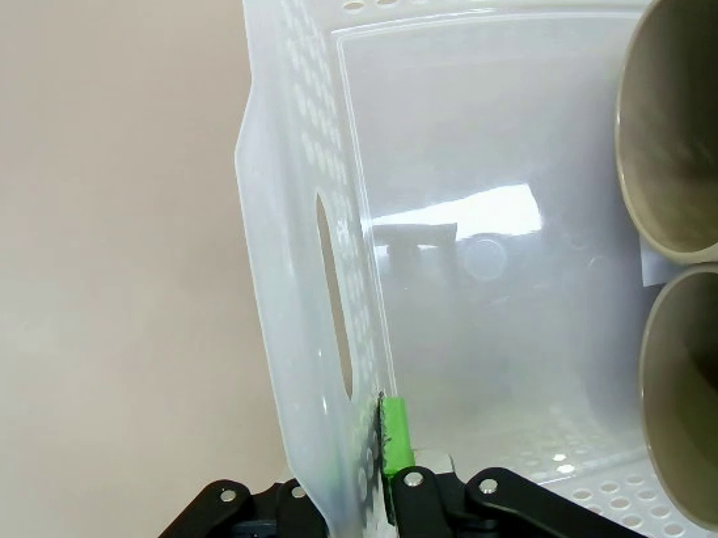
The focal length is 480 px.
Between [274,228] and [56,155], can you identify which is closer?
[274,228]

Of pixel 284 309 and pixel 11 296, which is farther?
pixel 11 296

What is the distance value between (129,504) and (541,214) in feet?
0.938

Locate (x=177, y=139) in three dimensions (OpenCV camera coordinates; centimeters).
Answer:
(-9.1, -6.6, 22.2)

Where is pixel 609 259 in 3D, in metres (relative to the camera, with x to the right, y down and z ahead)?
(0.102, -0.004, 0.175)

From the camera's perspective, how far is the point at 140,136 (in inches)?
8.90

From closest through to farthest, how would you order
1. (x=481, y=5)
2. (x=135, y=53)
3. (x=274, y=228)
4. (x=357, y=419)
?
(x=274, y=228) → (x=357, y=419) → (x=481, y=5) → (x=135, y=53)

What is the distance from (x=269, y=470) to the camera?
0.225m

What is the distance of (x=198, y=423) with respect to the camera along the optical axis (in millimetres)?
232

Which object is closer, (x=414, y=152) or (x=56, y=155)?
(x=414, y=152)

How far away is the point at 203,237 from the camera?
0.223 meters

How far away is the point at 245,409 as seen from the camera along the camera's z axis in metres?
0.225

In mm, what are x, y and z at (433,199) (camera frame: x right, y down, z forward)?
(30, -28, 188)

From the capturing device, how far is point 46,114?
240 mm

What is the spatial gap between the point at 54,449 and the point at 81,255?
141 mm

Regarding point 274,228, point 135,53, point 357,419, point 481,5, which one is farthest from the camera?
point 135,53

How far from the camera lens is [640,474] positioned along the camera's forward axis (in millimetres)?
181

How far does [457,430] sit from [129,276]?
18.3 centimetres

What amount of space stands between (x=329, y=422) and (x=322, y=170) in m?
0.070

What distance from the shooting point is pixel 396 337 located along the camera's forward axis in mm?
196

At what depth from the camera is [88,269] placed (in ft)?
0.787

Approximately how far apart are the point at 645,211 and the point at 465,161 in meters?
0.072

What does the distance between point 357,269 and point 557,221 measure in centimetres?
8.2
